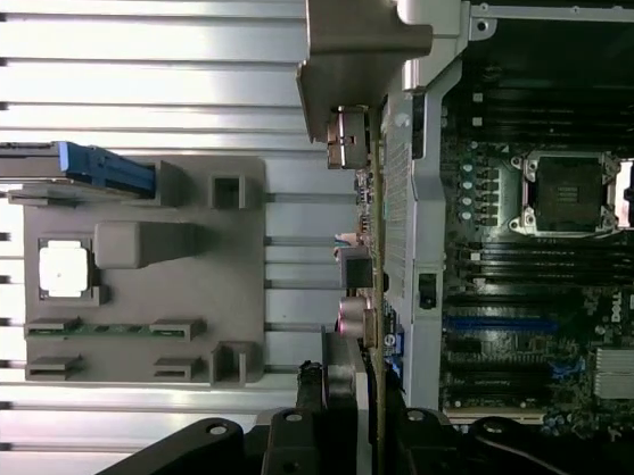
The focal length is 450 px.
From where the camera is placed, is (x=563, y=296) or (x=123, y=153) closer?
(x=563, y=296)

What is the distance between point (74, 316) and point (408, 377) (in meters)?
0.316

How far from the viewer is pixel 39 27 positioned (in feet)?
1.365

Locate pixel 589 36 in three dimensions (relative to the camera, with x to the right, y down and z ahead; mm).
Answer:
(164, -121, 266)

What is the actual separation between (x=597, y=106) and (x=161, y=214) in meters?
0.397

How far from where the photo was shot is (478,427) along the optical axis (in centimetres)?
10.2

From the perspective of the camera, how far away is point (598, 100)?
0.382 meters

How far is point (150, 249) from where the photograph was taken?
0.291 metres

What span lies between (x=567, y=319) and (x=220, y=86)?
1.236 ft

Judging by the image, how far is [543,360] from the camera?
0.392 m

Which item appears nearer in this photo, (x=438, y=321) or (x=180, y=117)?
(x=438, y=321)

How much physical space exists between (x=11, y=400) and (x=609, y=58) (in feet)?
1.901

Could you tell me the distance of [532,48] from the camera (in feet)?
0.953

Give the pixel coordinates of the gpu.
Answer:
(370, 253)

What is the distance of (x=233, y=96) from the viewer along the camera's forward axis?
412 mm

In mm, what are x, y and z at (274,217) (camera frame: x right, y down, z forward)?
(-39, -18, 415)

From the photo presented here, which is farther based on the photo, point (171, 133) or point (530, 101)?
point (171, 133)

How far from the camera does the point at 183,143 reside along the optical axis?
0.415m
